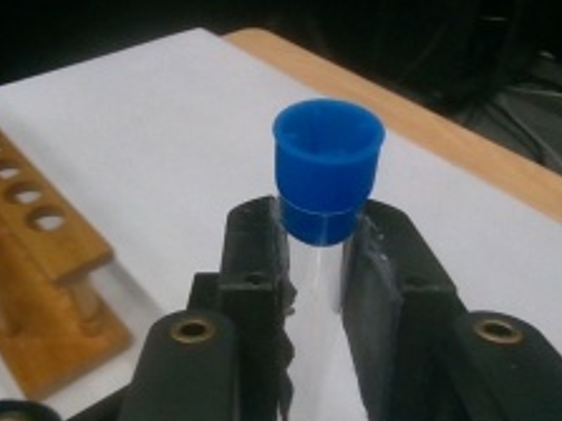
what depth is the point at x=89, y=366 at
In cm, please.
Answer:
The depth is 31.9 centimeters.
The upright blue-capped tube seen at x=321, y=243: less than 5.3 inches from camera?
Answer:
yep
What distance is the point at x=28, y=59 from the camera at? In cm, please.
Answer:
The point at x=28, y=59 sits about 128.7 centimeters away.
